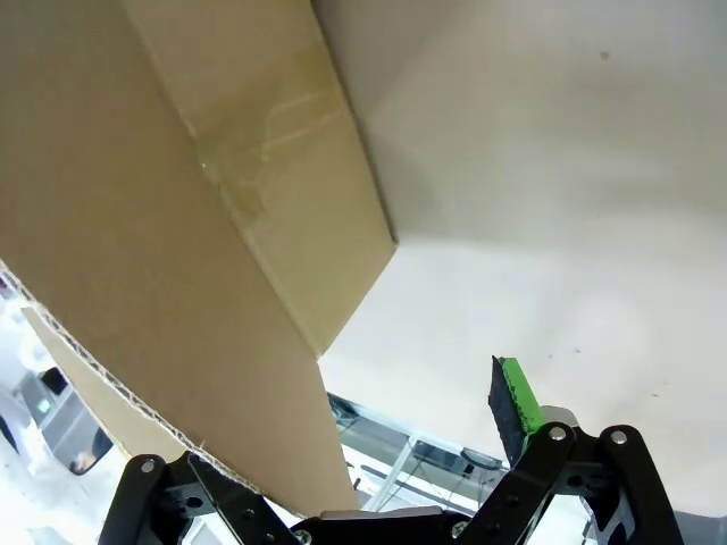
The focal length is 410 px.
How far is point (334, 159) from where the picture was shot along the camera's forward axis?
0.217m

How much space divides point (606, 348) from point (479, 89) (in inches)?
7.81

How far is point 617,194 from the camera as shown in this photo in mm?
179

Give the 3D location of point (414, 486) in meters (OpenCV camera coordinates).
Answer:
(0.141, 0.567, 1.040)

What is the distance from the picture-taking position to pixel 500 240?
24.5 cm

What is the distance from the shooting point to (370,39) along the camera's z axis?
18.9 centimetres

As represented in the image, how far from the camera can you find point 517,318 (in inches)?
11.38

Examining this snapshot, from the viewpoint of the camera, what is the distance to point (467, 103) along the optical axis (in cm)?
19.1

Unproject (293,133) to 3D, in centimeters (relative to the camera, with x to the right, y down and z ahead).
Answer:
(-3.2, -6.8, 18.1)

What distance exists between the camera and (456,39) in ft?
0.550

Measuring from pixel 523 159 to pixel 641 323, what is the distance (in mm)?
135

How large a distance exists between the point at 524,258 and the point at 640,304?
0.082 metres

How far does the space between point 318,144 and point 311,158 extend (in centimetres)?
1.1

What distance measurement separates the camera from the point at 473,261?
0.273 meters

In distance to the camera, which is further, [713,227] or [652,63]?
[713,227]

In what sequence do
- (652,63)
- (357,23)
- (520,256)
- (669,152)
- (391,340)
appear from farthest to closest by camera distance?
1. (391,340)
2. (520,256)
3. (357,23)
4. (669,152)
5. (652,63)

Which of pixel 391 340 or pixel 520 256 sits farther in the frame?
pixel 391 340

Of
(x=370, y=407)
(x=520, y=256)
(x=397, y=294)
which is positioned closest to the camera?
(x=520, y=256)

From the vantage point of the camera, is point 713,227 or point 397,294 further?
point 397,294

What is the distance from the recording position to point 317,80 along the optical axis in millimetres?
193

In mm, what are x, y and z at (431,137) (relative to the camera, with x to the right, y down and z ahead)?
(38, -79, 218)

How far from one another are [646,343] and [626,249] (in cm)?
8.3

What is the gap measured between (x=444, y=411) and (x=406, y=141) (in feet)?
1.164
